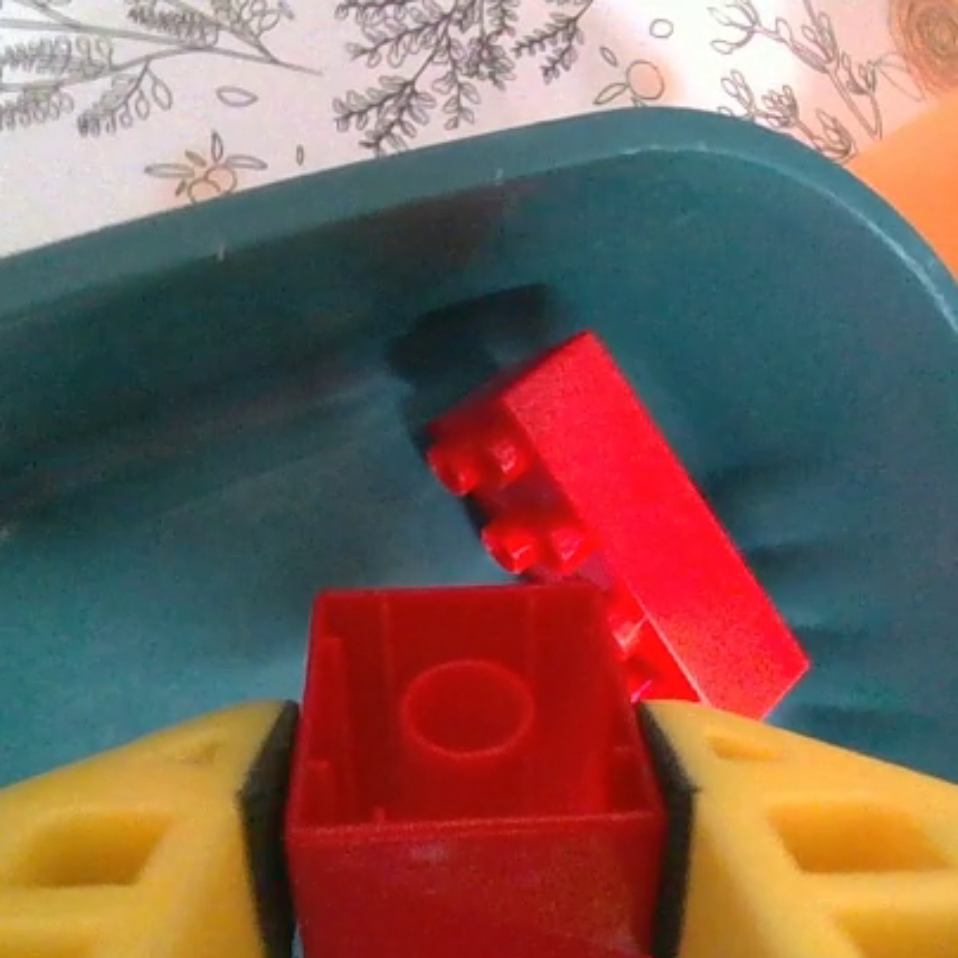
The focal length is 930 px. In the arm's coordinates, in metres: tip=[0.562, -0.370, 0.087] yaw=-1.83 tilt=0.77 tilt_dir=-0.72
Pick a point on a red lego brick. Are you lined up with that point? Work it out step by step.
Red lego brick: pixel (475, 831)
Spot straight below the gripper: (466, 745)
Gap right in the image ≈ -0.006 m
Gap up in the image ≈ -0.005 m
Image right, in the arm's axes = (cos(yaw), sin(yaw)) = (cos(-1.83), sin(-1.83)) = (-0.256, -0.967)
Image up, in the arm's axes = (-sin(yaw), cos(yaw)) = (0.967, -0.256)
Move = gap right × image right + gap up × image up = -0.006 × (-0.256, -0.967) + (-0.005) × (0.967, -0.256) = (-0.003, 0.007) m
New position = tip + move = (0.562, -0.370) + (-0.003, 0.007) = (0.559, -0.363) m
Distance to move = √((-0.003)² + 0.007²) = 0.008 m
Lined up (within 0.02 m)? 0.008 < 0.02, so yes
